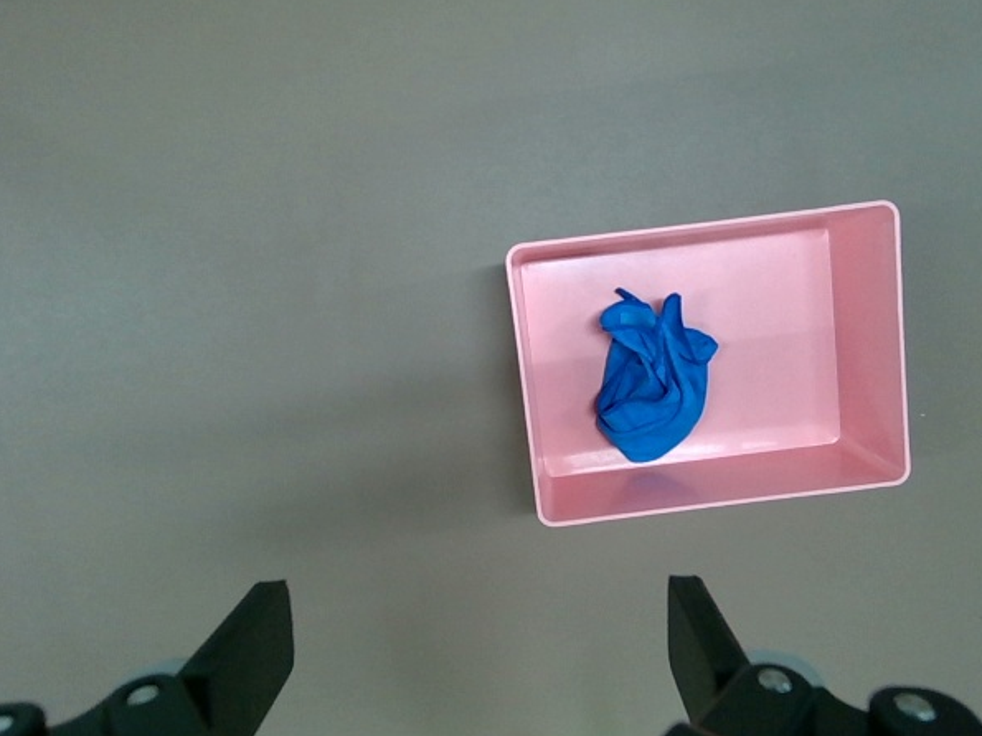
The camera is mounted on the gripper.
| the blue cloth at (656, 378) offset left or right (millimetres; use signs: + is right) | 137 |
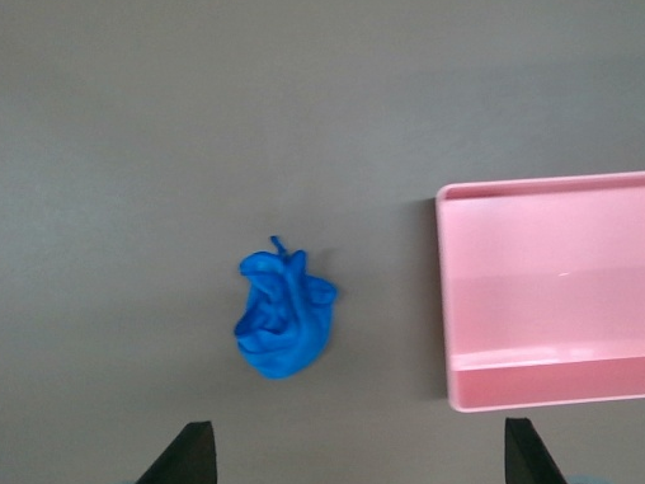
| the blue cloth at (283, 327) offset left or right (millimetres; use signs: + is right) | -113 |
